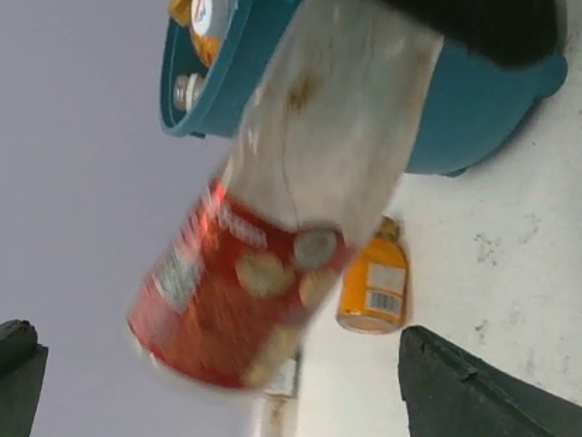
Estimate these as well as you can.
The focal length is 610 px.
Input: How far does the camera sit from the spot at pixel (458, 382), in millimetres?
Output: 109 millimetres
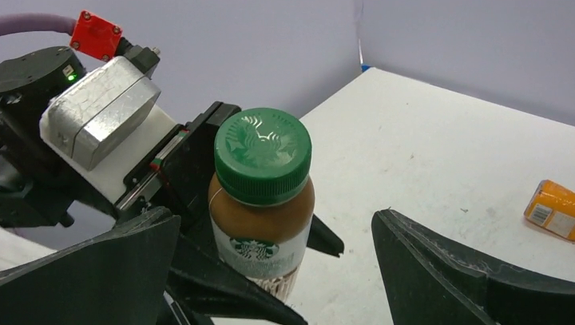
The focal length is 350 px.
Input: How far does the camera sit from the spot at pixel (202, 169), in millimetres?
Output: 212 millimetres
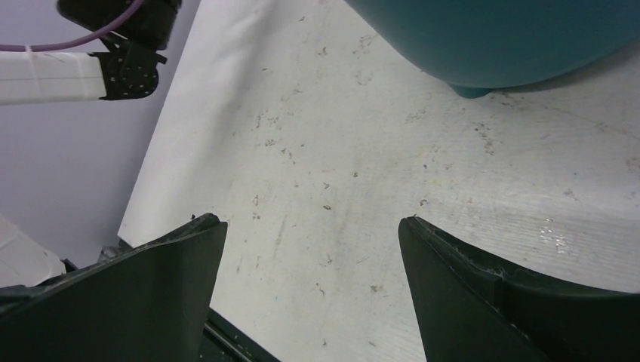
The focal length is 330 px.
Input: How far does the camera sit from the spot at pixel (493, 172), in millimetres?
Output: 238 millimetres
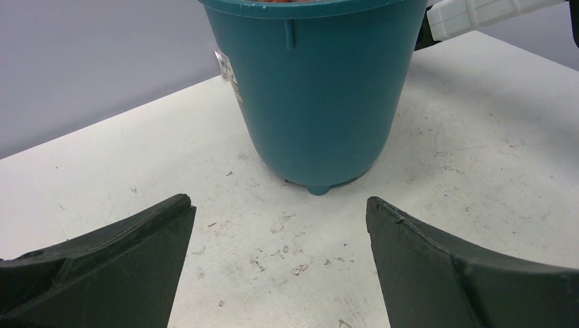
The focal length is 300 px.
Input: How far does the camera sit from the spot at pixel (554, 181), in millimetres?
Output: 404 millimetres
